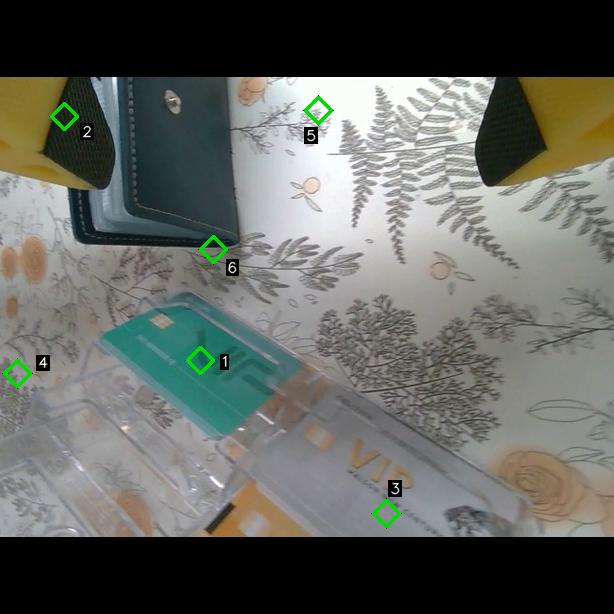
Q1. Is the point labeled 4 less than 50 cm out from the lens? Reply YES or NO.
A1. YES

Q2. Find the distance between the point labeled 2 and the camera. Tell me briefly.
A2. I'd estimate 7.5 cm.

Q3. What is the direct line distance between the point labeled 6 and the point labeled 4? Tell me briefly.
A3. Somewhere around 24.8 cm.

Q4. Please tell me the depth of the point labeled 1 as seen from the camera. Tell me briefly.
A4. About 17.7 cm.

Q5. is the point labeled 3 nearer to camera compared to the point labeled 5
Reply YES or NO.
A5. YES

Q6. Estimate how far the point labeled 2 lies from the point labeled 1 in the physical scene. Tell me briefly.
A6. The distance is about 12.1 cm.

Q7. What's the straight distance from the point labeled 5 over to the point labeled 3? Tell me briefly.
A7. About 17.5 cm apart.

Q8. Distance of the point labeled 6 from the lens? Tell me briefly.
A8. I'd estimate 21.1 cm.

